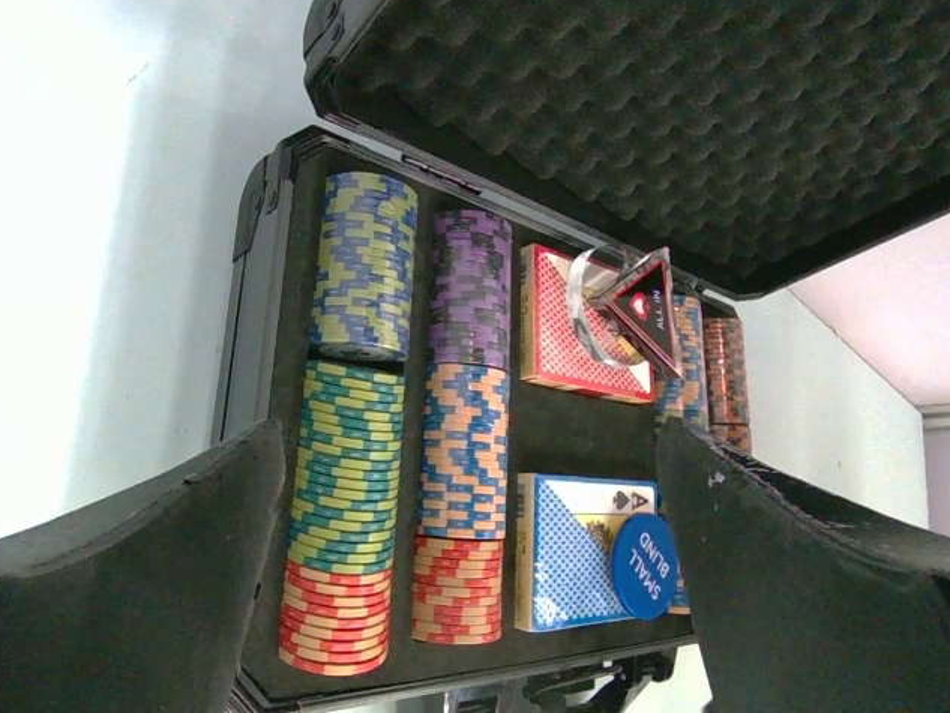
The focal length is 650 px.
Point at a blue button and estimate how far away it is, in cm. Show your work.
Position in the image: (644, 554)
Endpoints: (644, 514), (644, 619)
Size in pixels = 619 − 514 = 105 px
Actual size ≈ 4.8 cm
Depth = focal length × actual size ÷ size in pixels = 650 × 4.8 ÷ 105 = 29.7 cm
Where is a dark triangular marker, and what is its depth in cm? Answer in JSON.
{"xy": [635, 299], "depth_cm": 31.9}
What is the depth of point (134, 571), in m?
0.08
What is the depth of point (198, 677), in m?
0.10
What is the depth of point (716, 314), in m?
0.41
